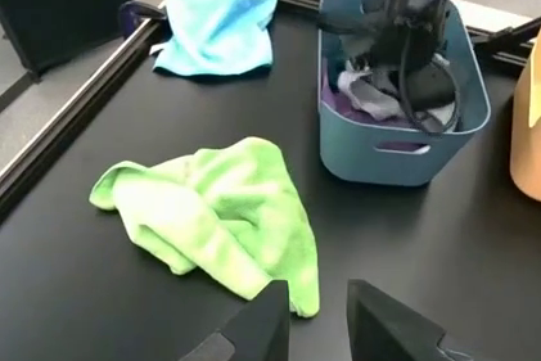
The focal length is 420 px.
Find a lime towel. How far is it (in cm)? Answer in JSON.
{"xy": [210, 207], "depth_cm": 45.8}
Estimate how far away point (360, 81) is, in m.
0.482
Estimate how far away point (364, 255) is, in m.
0.483
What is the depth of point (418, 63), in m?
0.435
